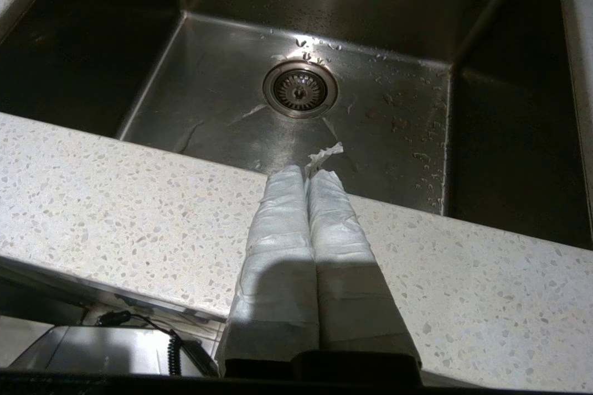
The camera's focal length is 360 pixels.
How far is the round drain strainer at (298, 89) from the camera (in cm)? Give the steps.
Actual span ~ 11.8 cm
Opposite edges: (263, 82), (336, 97)
Span in pixels = sqrt((336 - 263)**2 + (97 - 82)**2) = 75 px
Distance = focal length * actual span / span in pixels = 360 * 11.8 / 75 = 56.6 cm
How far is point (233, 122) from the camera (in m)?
0.54
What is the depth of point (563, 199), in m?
0.29
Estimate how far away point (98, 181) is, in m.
0.24
